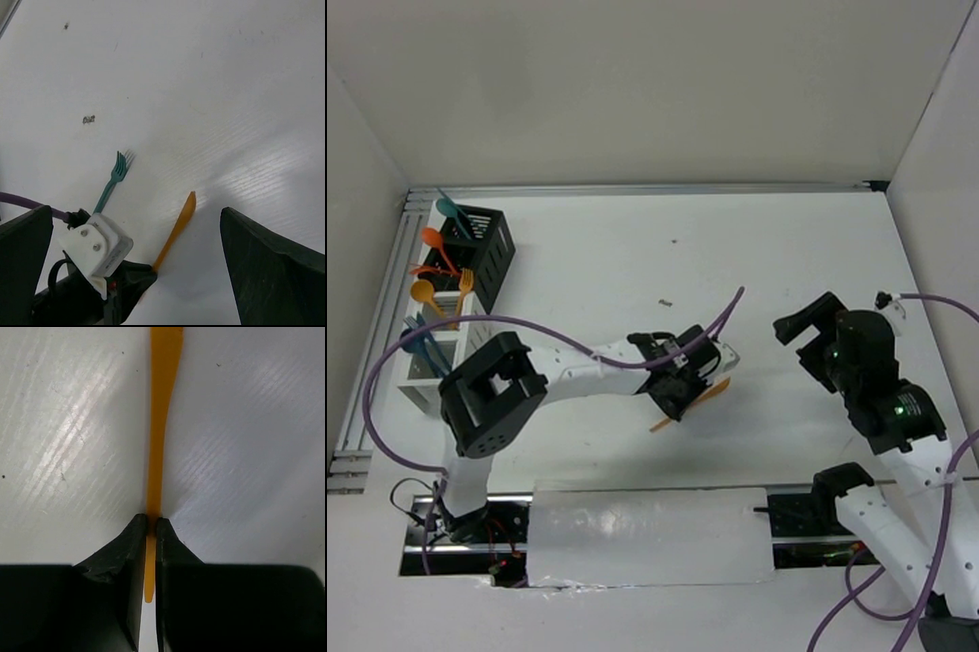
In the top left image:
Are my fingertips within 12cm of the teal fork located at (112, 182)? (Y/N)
N
